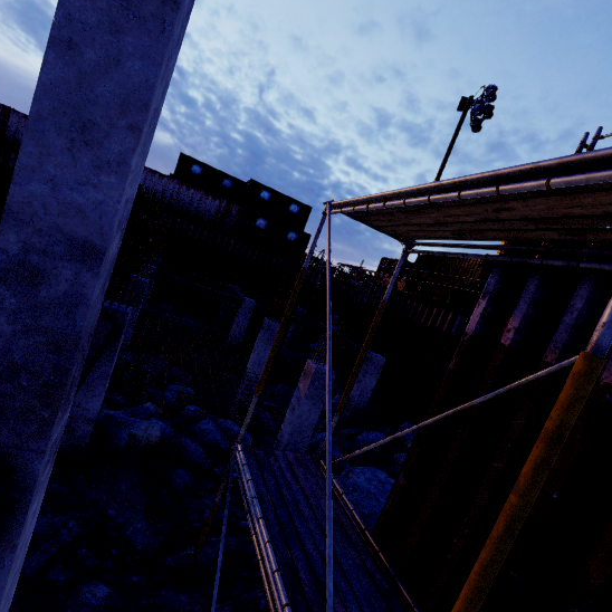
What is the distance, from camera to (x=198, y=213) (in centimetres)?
2789

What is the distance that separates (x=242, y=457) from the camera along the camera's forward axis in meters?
5.12

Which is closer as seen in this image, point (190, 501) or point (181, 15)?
point (181, 15)

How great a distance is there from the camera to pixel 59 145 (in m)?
2.23

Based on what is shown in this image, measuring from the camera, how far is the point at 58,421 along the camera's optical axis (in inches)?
104

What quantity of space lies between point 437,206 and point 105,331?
17.9ft

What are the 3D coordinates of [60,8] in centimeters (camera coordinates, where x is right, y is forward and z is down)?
(-143, 212, -172)

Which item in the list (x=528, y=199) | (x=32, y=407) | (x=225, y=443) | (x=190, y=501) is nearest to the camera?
(x=32, y=407)

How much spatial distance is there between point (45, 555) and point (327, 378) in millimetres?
5607

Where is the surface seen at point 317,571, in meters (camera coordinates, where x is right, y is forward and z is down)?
(0.12, 3.62, 2.81)

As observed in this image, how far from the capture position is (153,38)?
7.56 ft

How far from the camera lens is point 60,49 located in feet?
7.06

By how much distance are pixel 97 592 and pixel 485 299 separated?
21.9ft

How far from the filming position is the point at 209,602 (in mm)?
5219

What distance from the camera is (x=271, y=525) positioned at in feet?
13.3

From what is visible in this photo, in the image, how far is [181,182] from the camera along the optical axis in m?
27.1

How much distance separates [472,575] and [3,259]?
3.24m

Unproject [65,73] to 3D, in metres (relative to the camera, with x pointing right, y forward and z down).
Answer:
(-1.46, 2.18, -1.39)

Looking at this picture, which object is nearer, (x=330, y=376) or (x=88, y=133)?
(x=88, y=133)

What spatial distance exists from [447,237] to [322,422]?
13.4m

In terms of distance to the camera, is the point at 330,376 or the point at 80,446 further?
the point at 80,446

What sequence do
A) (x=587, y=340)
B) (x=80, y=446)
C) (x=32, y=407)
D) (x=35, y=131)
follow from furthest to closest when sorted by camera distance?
(x=80, y=446) → (x=587, y=340) → (x=32, y=407) → (x=35, y=131)

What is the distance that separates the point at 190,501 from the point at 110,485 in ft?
6.09
